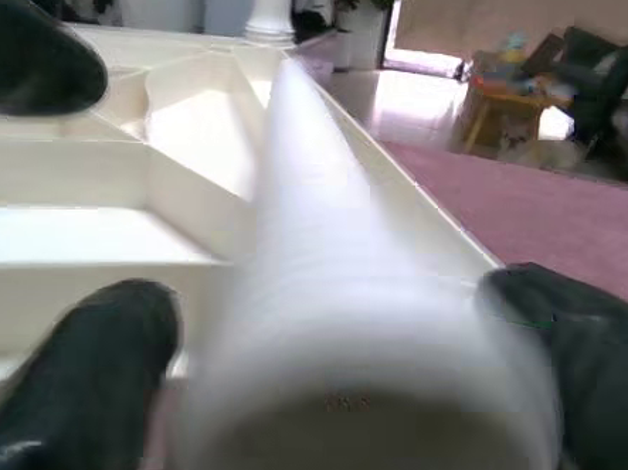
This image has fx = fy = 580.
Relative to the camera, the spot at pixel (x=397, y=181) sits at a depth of 9.4 inches.
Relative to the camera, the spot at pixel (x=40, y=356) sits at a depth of 2.6 inches.
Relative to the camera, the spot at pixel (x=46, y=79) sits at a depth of 4.7 inches.
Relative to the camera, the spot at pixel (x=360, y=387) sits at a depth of 2.8 inches.
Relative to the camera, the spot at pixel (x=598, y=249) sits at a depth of 13.3 inches.
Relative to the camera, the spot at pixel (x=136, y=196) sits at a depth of 10.5 inches.
